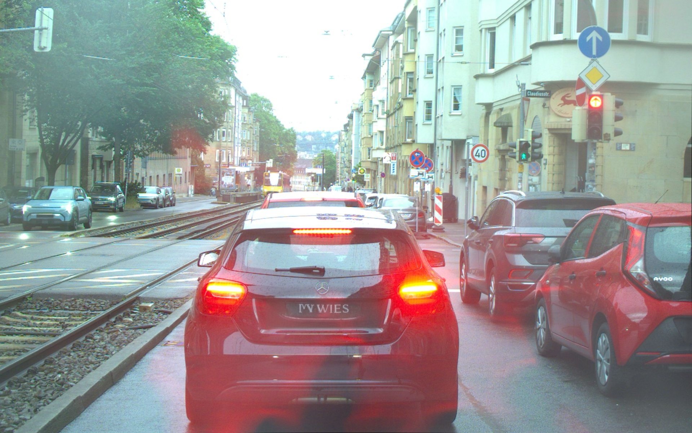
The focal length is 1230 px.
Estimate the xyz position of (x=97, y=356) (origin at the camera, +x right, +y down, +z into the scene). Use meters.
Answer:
(-2.27, 1.32, 11.39)

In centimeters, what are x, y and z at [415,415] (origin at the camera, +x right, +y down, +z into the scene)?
(44, 125, 764)

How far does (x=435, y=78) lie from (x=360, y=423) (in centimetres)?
6599

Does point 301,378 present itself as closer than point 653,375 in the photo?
Yes

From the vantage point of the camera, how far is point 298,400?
7510 mm

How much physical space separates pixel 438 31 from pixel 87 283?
184ft

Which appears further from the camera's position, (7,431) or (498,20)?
(498,20)

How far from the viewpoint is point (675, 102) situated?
34209mm

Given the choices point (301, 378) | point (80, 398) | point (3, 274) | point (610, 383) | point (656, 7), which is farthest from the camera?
point (656, 7)

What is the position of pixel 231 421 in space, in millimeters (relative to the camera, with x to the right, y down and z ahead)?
(-720, 1331, 7910)

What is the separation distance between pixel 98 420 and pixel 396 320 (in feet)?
7.29

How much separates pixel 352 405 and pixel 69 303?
9.82 meters

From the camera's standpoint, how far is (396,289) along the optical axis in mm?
7618

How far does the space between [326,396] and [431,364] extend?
68 cm

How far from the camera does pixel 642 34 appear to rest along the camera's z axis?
33.8m

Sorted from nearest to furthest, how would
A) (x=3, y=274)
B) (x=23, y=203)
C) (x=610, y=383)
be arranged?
(x=610, y=383) < (x=3, y=274) < (x=23, y=203)

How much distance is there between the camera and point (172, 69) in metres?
59.9

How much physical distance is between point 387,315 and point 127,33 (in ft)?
169

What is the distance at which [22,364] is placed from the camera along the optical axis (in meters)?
11.7

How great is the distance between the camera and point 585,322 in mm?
10183

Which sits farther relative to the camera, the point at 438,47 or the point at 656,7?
the point at 438,47

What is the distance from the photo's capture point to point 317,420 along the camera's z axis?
310 inches

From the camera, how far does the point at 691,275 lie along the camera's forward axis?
29.6 feet
